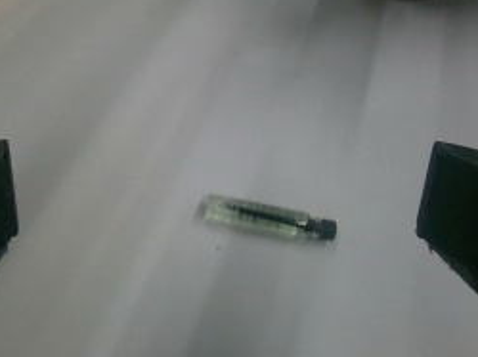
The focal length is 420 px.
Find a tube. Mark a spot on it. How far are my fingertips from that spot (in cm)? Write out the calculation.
Where the fingertips would meet: pixel (215, 155), depth ~ 11.4 cm
Tube: pixel (266, 218), depth ~ 16.8 cm
Ahead = object depth - fingertip depth = 16.8 - 11.4 = 5.4 cm
Right of the fingertips ~ 2.6 cm
Down from the fingertips ~ 2.9 cm
Distance = sqrt(ahead**2 + right**2 + down**2) = sqrt(5.4**2 + 2.6**2 + 2.9**2) = 6.7 cm
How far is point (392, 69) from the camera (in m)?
0.237
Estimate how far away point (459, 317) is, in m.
0.155
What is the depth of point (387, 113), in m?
0.216
